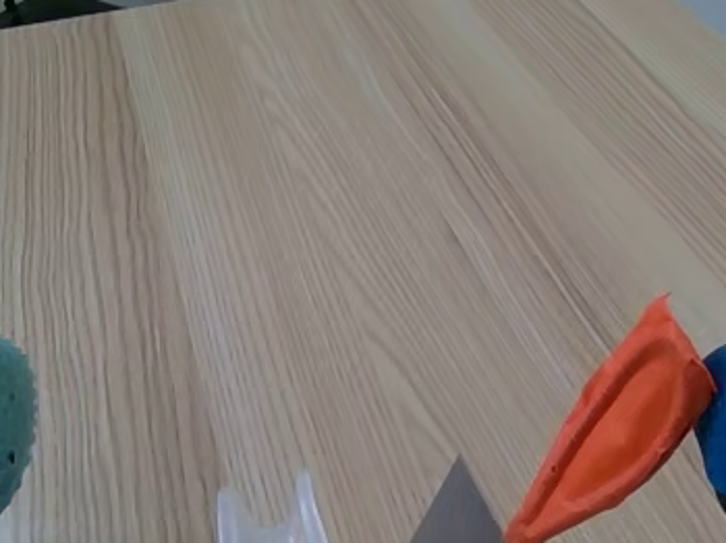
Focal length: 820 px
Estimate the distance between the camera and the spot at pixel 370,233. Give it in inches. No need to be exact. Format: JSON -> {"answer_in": 17}
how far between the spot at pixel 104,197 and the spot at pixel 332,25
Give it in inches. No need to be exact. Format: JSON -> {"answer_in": 9}
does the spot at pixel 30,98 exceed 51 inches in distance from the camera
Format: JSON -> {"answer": false}
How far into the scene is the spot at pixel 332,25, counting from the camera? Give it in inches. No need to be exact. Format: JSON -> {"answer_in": 24}
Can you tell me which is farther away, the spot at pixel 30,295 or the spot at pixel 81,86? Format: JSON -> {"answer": "spot at pixel 81,86"}
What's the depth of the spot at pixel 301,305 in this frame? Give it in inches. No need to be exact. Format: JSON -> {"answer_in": 16}
